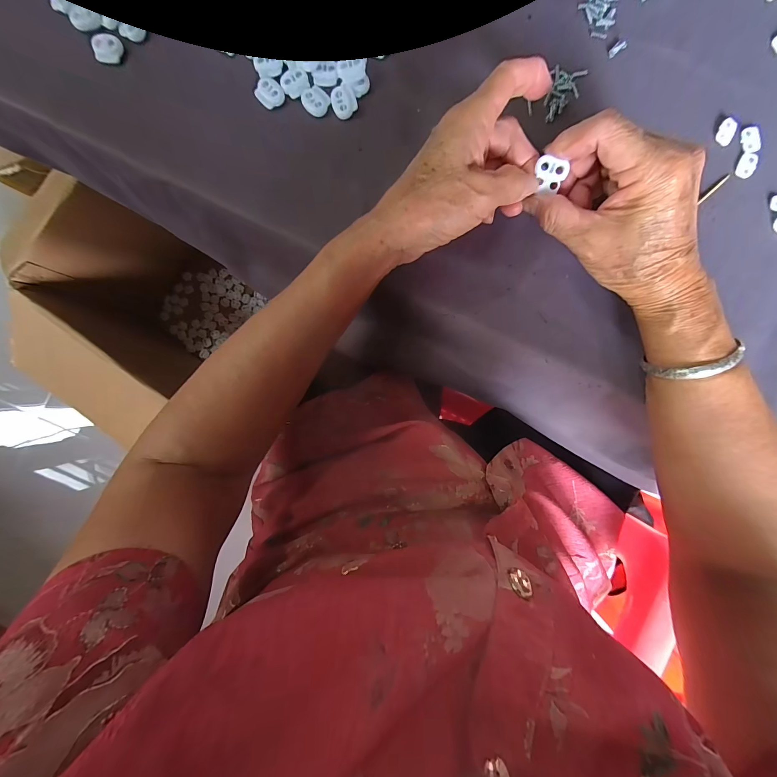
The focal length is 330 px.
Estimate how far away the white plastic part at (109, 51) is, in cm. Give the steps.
Opposite edges: (92, 49), (124, 49)
Actual size ≈ 2.6 cm
Apparent size = 124 − 92 = 32 px
Distance = focal length × actual size / apparent size = 330 × 2.6 / 32 = 26.8 cm
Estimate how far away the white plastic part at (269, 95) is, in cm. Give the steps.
Opposite edges: (269, 77), (269, 110)
Actual size ≈ 2.5 cm
Apparent size = 110 − 77 = 33 px
Distance = focal length × actual size / apparent size = 330 × 2.5 / 33 = 25.0 cm
